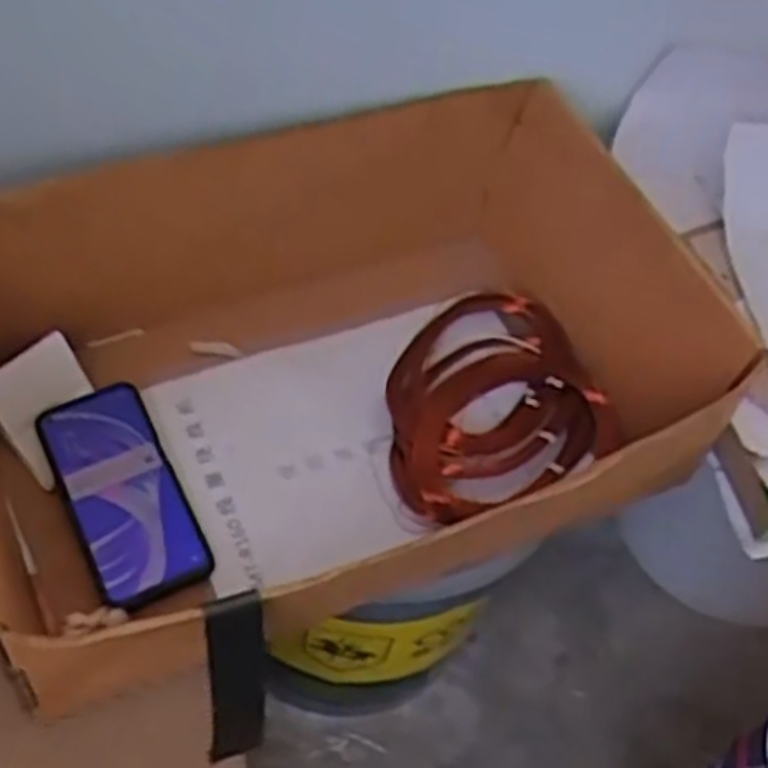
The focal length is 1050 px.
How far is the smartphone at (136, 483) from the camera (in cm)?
73.5
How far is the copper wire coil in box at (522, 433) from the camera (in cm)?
79.6
